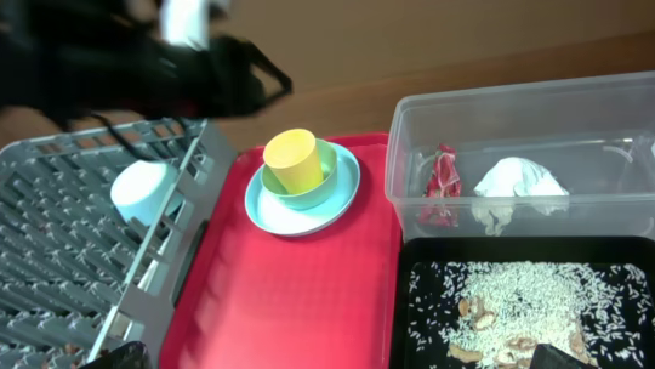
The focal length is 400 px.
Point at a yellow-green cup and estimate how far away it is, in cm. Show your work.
Location: (290, 153)
Opposite edges: (286, 131), (298, 194)
Size in the image = sqrt((298 - 286)**2 + (194 - 131)**2) = 64 px
Physical size ~ 9.4 cm
Distance = focal length * physical size / size in the image = 400 * 9.4 / 64 = 58.8 cm
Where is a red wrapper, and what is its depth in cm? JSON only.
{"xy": [444, 186], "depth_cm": 53.1}
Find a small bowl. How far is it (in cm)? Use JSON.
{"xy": [303, 200], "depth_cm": 56.5}
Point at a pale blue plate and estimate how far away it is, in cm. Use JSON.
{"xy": [288, 222], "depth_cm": 58.7}
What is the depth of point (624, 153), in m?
0.506
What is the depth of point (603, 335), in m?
0.389
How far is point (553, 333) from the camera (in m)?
0.402
